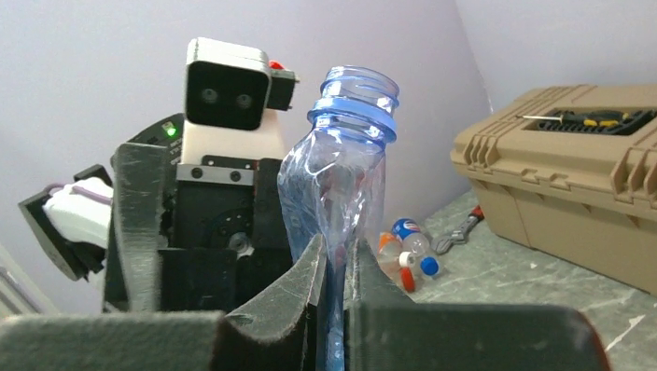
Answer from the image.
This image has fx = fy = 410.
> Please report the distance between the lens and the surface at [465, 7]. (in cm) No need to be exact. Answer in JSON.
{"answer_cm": 89}
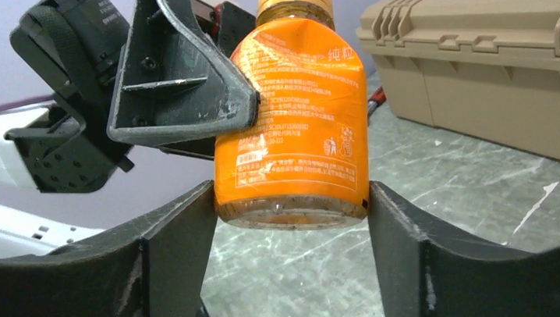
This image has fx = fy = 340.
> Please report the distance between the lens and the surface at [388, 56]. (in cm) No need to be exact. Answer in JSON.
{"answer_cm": 54}
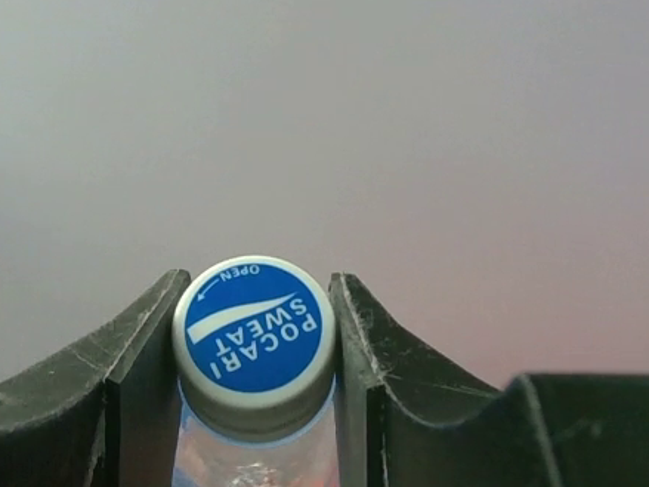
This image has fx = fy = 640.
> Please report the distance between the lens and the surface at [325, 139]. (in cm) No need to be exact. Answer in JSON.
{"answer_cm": 66}
